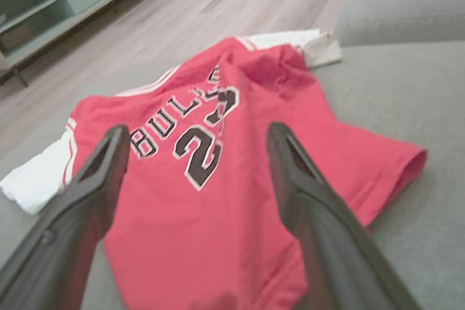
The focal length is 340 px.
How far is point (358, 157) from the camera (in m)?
0.239
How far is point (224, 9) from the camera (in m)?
1.821
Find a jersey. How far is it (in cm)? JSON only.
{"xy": [203, 250], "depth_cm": 22.1}
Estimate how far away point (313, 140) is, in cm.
27.6
